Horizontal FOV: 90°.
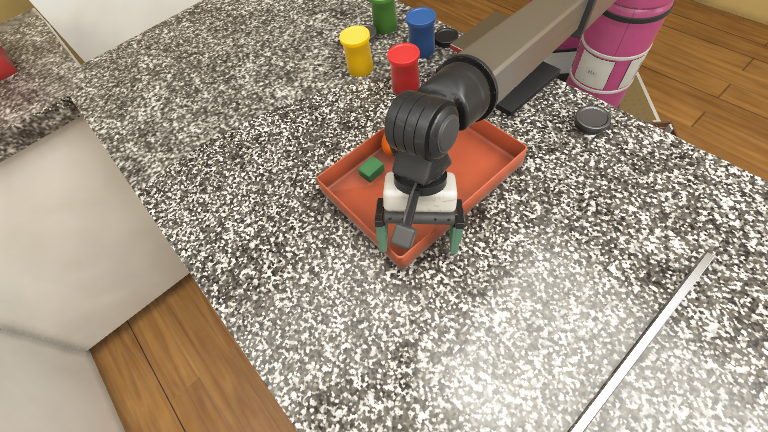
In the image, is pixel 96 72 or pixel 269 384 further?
pixel 96 72

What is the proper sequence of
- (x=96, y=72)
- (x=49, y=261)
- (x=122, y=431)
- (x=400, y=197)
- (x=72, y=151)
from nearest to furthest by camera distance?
(x=400, y=197) < (x=96, y=72) < (x=72, y=151) < (x=49, y=261) < (x=122, y=431)

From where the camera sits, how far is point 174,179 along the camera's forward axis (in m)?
0.764

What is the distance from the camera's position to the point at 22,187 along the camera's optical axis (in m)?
1.049

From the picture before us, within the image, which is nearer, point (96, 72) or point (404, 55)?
point (404, 55)

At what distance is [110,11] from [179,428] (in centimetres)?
156.4

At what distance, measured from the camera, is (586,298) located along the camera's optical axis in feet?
1.814

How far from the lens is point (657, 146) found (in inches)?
26.59

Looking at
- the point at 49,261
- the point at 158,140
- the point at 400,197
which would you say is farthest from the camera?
the point at 49,261

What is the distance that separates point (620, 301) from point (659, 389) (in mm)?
116

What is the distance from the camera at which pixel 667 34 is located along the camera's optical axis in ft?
7.142

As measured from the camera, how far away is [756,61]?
1995mm

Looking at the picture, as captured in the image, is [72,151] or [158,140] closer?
[158,140]

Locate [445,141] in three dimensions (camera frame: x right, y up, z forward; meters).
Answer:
(0.069, 0.084, 0.432)

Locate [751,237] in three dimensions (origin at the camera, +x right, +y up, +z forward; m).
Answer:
(0.549, -0.032, 0.572)

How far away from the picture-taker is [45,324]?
1350 millimetres

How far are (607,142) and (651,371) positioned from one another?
392 mm

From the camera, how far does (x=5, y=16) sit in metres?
2.065

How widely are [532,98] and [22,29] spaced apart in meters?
1.472

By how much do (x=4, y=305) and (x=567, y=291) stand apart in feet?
5.298

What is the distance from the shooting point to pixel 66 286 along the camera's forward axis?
4.323 ft

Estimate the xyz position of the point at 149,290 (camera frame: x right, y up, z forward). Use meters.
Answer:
(-0.972, -0.309, 1.586)

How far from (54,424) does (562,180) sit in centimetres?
154.8
